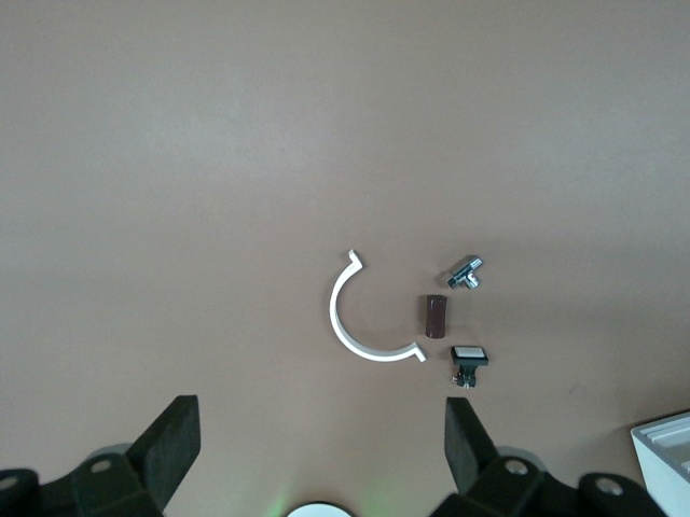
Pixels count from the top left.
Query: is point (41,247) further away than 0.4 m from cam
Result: yes
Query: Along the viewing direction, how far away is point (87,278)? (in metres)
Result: Around 0.660 m.
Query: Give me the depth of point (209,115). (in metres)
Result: I'd estimate 0.602 m.
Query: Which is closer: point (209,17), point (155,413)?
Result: Point (209,17) is nearer.
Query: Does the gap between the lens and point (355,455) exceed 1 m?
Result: no
